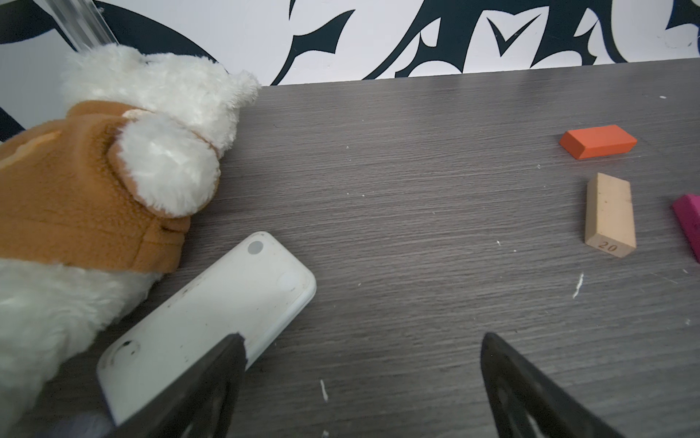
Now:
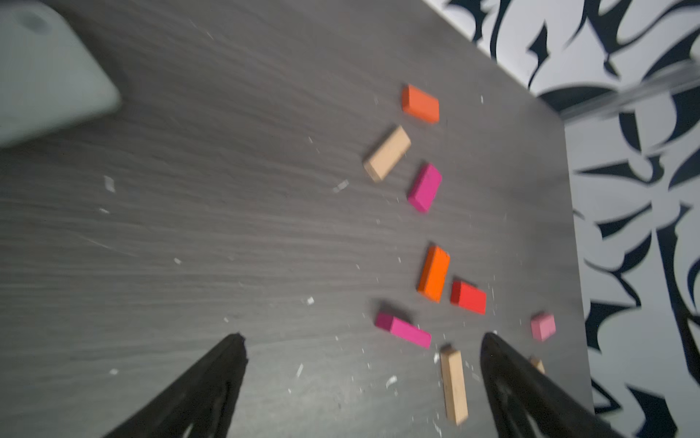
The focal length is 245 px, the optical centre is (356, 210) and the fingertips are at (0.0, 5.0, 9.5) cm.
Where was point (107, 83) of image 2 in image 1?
[307, 273]
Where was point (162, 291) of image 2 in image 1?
out of view
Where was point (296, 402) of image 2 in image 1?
out of view
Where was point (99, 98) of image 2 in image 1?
[302, 290]
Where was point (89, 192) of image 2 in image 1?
[308, 410]
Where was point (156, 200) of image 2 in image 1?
[373, 395]
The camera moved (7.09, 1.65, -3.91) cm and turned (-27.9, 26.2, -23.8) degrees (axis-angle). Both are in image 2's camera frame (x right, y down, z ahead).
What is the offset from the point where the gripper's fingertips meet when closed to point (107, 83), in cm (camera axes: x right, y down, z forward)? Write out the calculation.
Same point in image 1: (307, 273)
Lens distortion: small
Without the rotation = (307, 273) rotated by (27.9, -26.2, 23.8) degrees = (166, 92)
Shift in x = 166 - 107 = 59 px
Pixels from centre = 166 - 356 = -190 px
Depth = (focal length · move right - pixels from centre · move ahead) / shift = (245 · 7.09 - (-190) · (-3.91)) / 59 = (1737.05 - 742.9) / 59 = 994.15 / 59 = 16.8 cm
Right of the camera ≈ -17.2 cm
Down from the camera ≈ -8.3 cm
Offset = (right, down, depth) - fingertips = (-17.2, -8.3, 16.8) - (0.0, 5.0, 9.5) = (-17.2, -13.3, 7.3) cm
Between the fingers? no
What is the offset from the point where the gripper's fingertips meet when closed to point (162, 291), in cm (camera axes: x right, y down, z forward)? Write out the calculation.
Same point in image 1: out of view, so can't triangulate
Depth by eye ≈ 18.2 cm
Right of the camera ≈ -14.5 cm
Down from the camera ≈ 5.7 cm
Offset = (right, down, depth) - fingertips = (-14.5, 5.7, 18.2) - (0.0, 5.0, 9.5) = (-14.5, 0.7, 8.7) cm
Between the fingers? no
